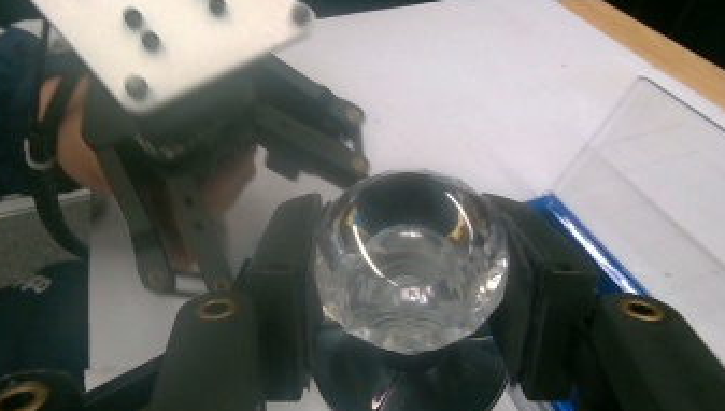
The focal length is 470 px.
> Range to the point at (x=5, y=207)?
1.172 meters
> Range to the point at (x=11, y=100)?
0.227 meters
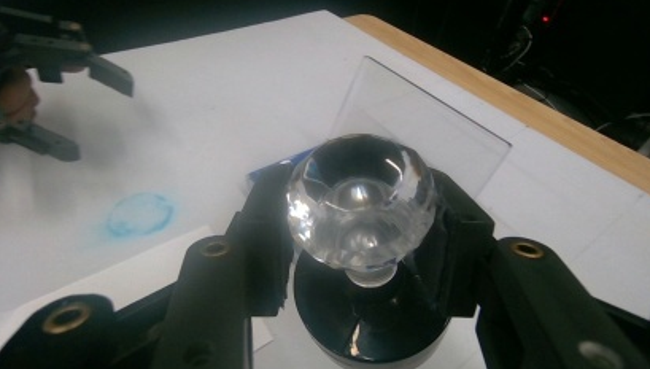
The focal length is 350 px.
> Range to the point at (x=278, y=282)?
0.079 meters
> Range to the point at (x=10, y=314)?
0.211 meters
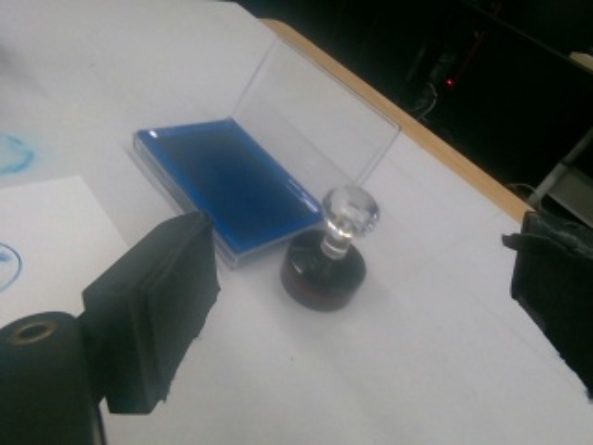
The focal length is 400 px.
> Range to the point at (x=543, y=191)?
1.521 meters
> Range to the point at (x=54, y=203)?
0.261 meters
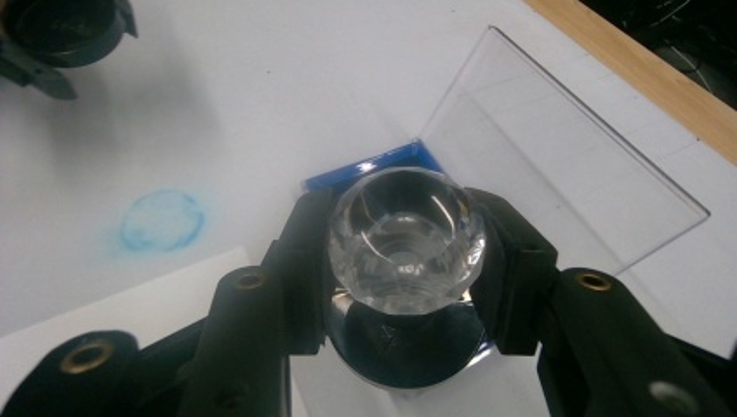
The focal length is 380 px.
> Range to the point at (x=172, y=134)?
0.268 meters
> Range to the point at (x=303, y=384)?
0.185 meters
